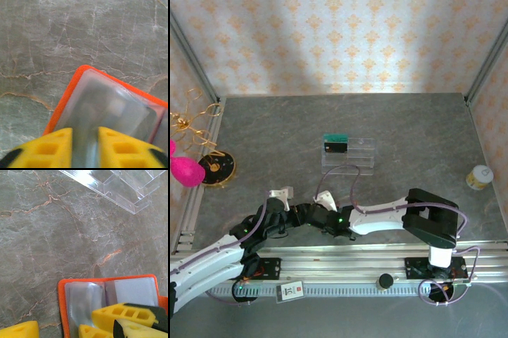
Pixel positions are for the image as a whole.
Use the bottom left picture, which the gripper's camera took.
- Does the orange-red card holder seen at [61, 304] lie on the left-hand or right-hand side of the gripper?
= left
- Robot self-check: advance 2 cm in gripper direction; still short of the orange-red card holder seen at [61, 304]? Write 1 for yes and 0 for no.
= 1
